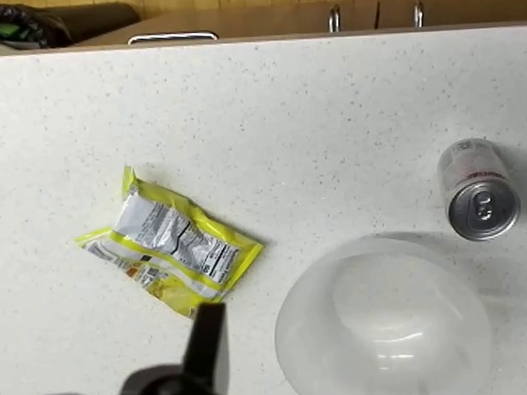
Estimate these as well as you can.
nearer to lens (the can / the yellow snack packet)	the can
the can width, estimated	0.052 m
